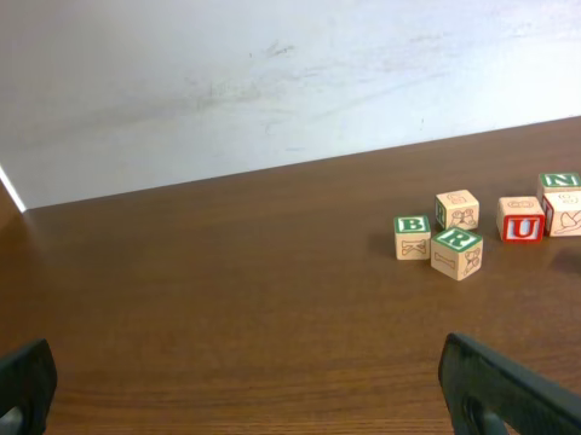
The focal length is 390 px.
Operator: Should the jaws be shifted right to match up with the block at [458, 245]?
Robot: Yep.
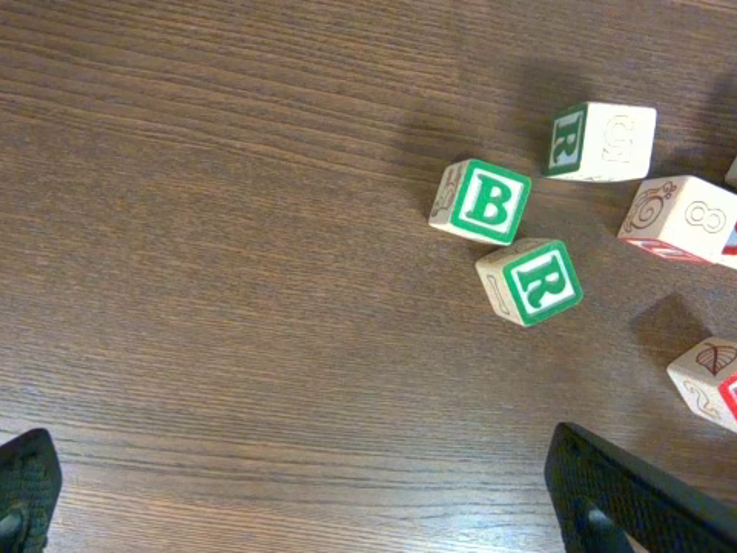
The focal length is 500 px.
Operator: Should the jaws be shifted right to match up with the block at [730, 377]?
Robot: Yep.
